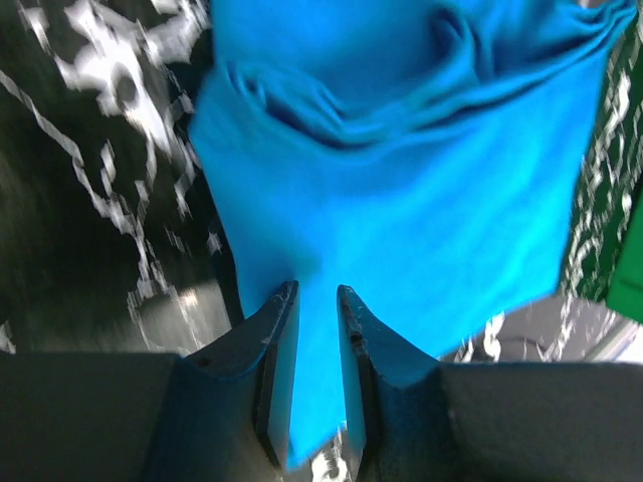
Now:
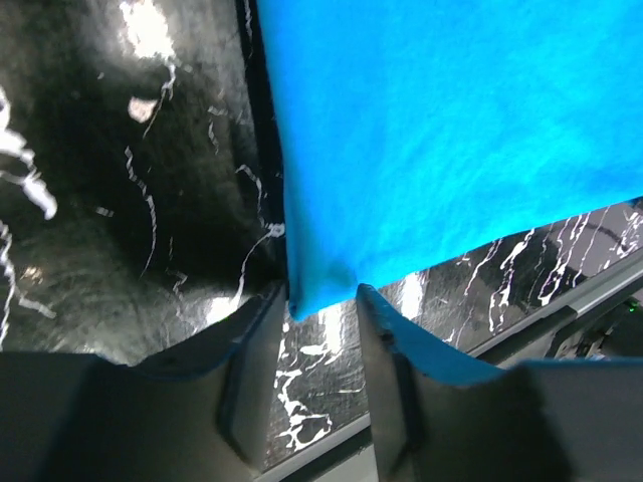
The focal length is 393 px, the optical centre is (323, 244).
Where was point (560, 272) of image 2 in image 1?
hidden
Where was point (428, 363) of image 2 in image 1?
on the gripper
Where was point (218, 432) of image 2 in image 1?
on the gripper
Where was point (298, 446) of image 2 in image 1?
out of view
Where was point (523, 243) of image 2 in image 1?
hidden
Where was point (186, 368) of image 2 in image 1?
on the gripper
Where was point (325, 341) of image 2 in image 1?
out of view
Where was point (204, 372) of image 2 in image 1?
on the gripper
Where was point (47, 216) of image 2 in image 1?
out of view
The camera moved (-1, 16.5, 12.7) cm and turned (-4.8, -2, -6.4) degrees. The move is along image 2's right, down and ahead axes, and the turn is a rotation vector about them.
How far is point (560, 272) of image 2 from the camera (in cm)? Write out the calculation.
In image 1: hidden, so can't triangulate
Depth ≈ 29.3 cm
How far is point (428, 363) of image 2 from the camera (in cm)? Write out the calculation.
In image 1: it moves with the camera, so can't triangulate
Depth ≈ 7.7 cm
